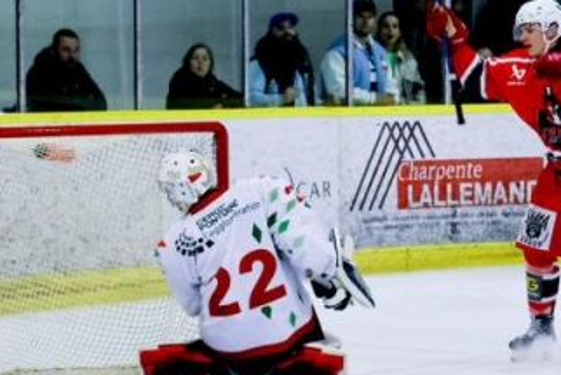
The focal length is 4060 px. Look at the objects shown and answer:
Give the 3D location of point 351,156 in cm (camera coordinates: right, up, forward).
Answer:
(36, 16, 2064)

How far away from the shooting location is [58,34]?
19551mm

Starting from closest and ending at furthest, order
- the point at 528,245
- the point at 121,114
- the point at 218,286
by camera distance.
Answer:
1. the point at 218,286
2. the point at 528,245
3. the point at 121,114

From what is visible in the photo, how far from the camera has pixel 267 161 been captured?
1998 centimetres

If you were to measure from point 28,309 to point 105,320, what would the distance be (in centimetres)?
30

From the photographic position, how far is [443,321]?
16.7 meters

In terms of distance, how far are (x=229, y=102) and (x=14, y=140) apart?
6.84 meters

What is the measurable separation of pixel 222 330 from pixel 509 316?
4.88 metres

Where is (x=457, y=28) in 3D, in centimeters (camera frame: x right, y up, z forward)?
(63, 57, 1453)

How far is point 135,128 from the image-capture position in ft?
43.9

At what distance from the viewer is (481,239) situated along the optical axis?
21531mm

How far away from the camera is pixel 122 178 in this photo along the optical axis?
14.1 metres

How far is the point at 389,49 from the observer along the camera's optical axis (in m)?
21.7

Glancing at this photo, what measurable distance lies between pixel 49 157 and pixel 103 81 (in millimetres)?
6823

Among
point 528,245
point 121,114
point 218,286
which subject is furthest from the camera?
point 121,114

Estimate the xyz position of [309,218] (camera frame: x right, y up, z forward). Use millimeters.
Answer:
(87, -94, 12227)

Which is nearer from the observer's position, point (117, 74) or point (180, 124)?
point (180, 124)

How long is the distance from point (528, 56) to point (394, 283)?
17.3ft

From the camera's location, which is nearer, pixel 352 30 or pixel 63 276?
pixel 63 276

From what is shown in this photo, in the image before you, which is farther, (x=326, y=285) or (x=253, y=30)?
(x=253, y=30)

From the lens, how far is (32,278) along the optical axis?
13.8 metres

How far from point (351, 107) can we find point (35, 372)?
26.5 feet

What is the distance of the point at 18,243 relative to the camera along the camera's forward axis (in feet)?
44.6
